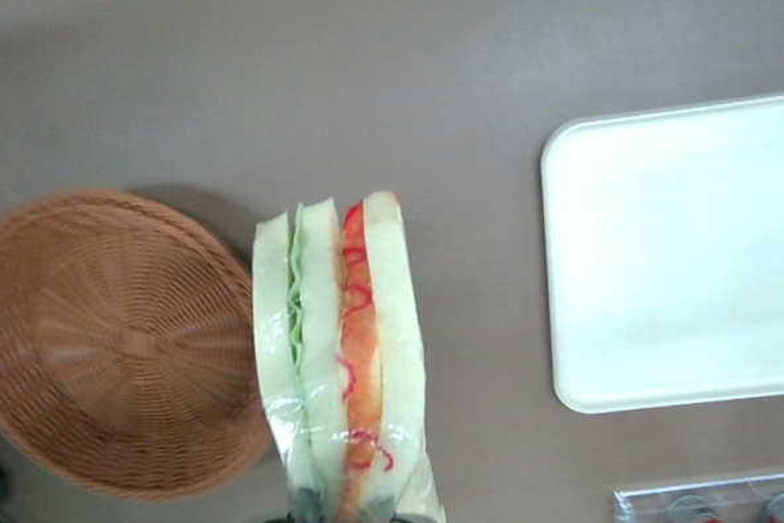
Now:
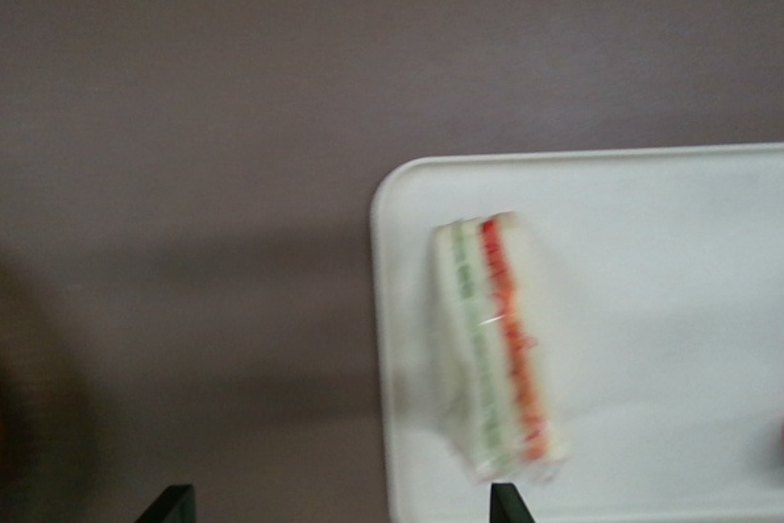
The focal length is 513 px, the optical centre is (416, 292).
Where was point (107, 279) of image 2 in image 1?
hidden
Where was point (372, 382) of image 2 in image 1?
[541, 291]
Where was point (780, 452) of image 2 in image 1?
out of view
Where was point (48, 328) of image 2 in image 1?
hidden
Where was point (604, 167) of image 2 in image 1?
[710, 117]
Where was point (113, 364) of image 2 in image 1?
hidden
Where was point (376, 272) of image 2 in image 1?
[543, 209]
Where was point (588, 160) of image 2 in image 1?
[698, 112]
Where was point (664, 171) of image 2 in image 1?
[757, 115]
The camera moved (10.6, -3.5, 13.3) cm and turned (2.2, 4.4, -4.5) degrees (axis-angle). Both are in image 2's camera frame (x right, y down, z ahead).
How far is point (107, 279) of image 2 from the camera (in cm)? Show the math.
In image 1: hidden, so can't triangulate
Estimated depth ≈ 32.3 cm
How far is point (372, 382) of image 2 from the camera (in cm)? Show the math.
In image 1: (541, 291)
Lens distortion: small
Corrected for the turn = (541, 291) rotated by (-2.2, -4.4, 4.5) degrees = (499, 319)
Shift in x = 499 - 372 = 127 px
Pixels from centre = 499 - 416 = 83 px
Depth = (focal length · move right - pixels from centre · move ahead) / shift = (513 · 10.6 - 83 · 13.3) / 127 = (5437.8 - 1103.9) / 127 = 4333.9 / 127 = 34.1 cm
